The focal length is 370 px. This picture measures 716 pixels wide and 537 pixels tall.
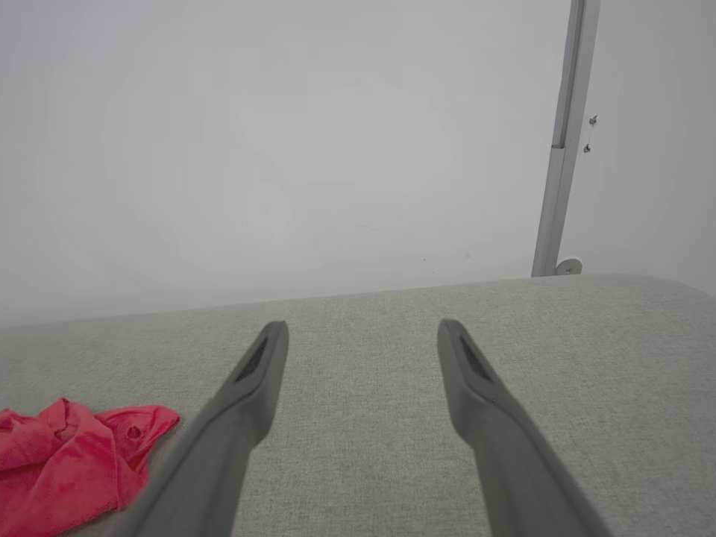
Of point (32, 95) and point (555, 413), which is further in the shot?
point (32, 95)

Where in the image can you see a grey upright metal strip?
(561, 148)

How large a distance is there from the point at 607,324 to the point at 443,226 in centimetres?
25.9

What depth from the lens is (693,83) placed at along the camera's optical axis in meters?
0.510

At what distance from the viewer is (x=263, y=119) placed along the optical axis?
1.526 ft

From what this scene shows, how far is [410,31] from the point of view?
423mm

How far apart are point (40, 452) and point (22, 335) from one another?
31.5 centimetres

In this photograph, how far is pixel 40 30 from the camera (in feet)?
1.338

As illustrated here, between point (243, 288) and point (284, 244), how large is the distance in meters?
0.104

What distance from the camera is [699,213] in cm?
60.6

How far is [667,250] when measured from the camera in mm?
641

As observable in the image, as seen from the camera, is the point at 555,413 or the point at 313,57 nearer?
the point at 555,413

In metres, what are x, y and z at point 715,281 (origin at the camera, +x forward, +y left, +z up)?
(0.668, -0.659, -0.024)

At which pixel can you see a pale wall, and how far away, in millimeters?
(176,148), 479 millimeters

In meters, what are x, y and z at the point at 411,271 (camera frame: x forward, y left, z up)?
(0.578, -0.083, -0.006)

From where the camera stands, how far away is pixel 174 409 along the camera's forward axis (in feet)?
0.940

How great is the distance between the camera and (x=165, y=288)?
0.582 meters

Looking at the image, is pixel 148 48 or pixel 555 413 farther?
pixel 148 48

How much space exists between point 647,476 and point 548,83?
432 millimetres
